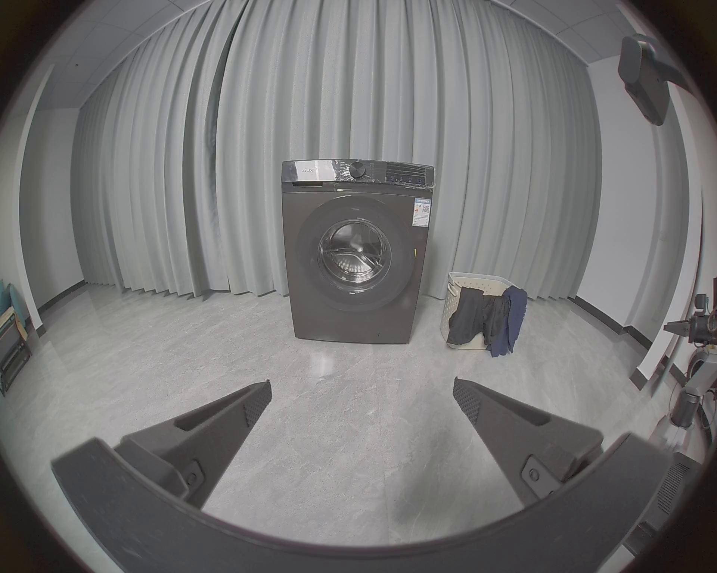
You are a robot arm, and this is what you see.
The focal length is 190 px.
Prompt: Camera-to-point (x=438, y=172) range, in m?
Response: The range from the camera to point (x=438, y=172) is 1.103 meters.

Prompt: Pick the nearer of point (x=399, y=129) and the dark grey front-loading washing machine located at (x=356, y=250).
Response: Weighing point (x=399, y=129) against the dark grey front-loading washing machine located at (x=356, y=250) for camera distance, the nearer is the dark grey front-loading washing machine located at (x=356, y=250).

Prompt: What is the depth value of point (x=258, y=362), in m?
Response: Along the camera's viewing axis, point (x=258, y=362) is 0.804 meters out.

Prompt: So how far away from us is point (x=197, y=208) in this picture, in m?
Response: From the lens, point (x=197, y=208) is about 1.091 meters away.

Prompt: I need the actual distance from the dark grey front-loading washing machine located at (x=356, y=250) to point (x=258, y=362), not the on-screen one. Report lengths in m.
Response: The actual distance between the dark grey front-loading washing machine located at (x=356, y=250) and point (x=258, y=362) is close to 0.671 meters.

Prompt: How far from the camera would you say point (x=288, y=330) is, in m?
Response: The camera's distance to point (x=288, y=330) comes out to 1.048 meters.

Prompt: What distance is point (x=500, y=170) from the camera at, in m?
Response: From the viewpoint of this photo, point (x=500, y=170) is 1.075 meters away.

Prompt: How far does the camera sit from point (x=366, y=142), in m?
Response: In this image, the depth of point (x=366, y=142) is roughly 1.010 meters.

